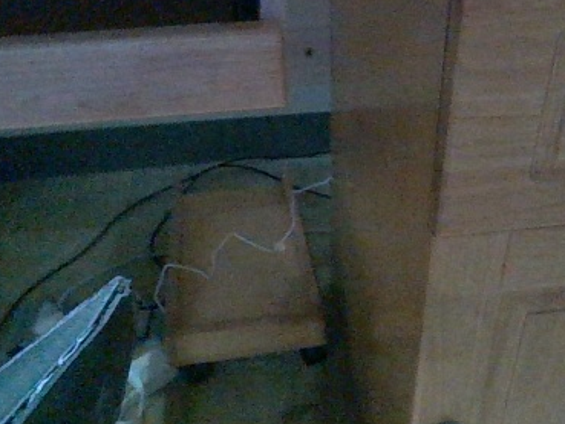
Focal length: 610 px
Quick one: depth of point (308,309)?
about 1087 mm
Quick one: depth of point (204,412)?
about 1027 mm
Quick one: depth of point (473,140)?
about 388 mm
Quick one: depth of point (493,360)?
about 532 mm
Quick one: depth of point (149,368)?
about 1108 mm
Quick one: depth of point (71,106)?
about 337 mm
